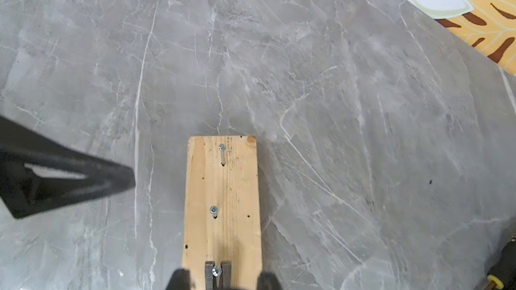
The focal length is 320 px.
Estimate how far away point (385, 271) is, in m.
0.343
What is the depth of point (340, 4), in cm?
50.6
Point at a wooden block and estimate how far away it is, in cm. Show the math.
Location: (223, 238)
Edges: (184, 218), (259, 215)
Size in the image = √((259 − 184)² + (218 − 215)²) = 75 px
True size ≈ 7.7 cm
Distance from the camera = focal length × true size ÷ size in the image = 320 × 7.7 ÷ 75 = 32.9 cm
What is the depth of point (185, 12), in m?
0.505
